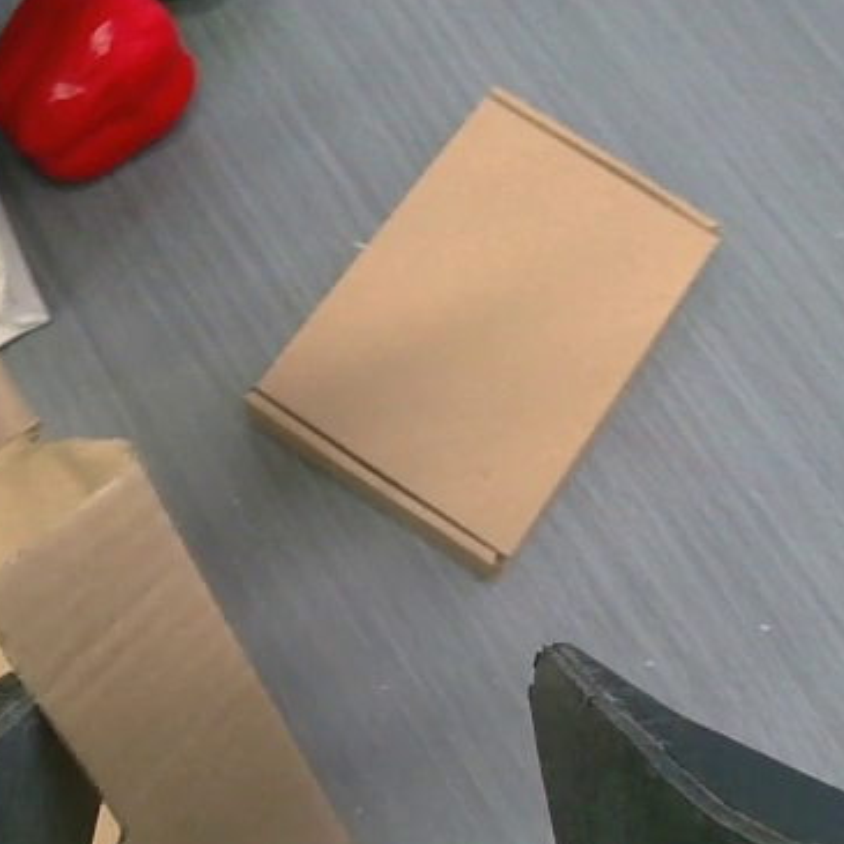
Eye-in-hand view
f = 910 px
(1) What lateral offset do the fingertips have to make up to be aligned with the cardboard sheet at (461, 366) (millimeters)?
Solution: Right: 56 millimeters
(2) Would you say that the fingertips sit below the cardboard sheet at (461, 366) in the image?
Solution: Yes
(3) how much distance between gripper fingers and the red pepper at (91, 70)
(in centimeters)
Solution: Approximately 35.4 centimeters
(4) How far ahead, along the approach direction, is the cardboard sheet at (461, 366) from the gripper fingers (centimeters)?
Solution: Approximately 23.5 centimeters
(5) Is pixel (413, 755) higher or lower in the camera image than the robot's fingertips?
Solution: Lower
